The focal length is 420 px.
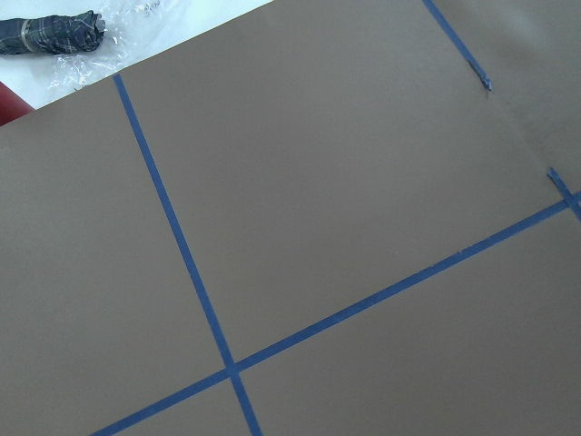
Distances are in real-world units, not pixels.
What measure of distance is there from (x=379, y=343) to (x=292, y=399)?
10.2 centimetres

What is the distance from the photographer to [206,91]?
20.58 inches

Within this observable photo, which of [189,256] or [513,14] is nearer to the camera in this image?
[189,256]

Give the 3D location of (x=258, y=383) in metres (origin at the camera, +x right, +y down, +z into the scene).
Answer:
(-0.033, 0.164, 0.423)

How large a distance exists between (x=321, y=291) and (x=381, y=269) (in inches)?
2.65

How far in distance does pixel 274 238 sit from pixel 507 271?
0.805ft

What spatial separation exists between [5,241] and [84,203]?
0.329 ft

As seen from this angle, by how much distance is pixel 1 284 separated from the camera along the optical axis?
474mm

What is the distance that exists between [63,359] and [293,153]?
335 millimetres

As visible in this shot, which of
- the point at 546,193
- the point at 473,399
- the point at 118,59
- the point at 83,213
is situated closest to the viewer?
the point at 473,399

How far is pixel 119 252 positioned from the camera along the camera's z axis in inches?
18.63

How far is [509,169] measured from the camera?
1.524 ft

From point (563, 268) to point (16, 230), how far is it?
0.602 meters

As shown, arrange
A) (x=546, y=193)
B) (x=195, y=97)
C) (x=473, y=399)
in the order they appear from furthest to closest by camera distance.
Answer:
1. (x=195, y=97)
2. (x=546, y=193)
3. (x=473, y=399)

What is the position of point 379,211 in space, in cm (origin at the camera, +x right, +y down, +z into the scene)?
(9.6, -1.0, 46.3)

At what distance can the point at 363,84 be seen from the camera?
50.8cm

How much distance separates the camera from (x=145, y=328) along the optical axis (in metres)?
0.447

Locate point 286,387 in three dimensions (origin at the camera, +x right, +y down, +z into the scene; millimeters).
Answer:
(-4, 166, 420)

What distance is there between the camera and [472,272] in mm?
437

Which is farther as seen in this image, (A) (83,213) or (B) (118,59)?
(B) (118,59)

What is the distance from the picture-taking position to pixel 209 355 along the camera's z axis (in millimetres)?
435

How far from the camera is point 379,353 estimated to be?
0.422 meters

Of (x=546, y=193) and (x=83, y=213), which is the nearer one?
(x=546, y=193)
